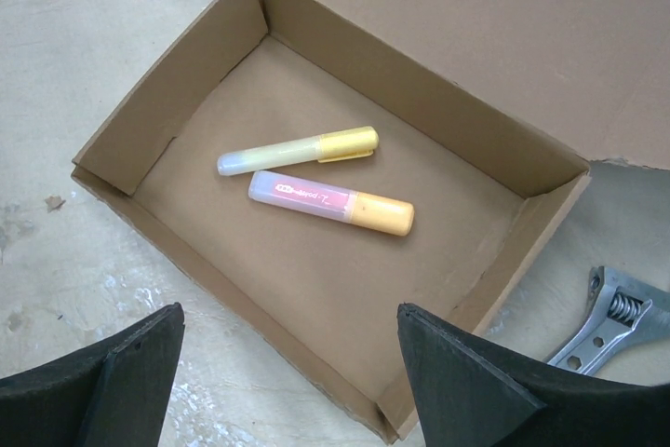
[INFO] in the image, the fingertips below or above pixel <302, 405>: above
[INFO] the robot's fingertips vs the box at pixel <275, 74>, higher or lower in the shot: lower
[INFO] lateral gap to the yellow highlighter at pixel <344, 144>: right: 3.7 centimetres
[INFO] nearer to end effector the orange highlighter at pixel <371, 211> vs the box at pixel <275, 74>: the orange highlighter
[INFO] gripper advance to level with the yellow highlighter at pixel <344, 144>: 16.0 centimetres
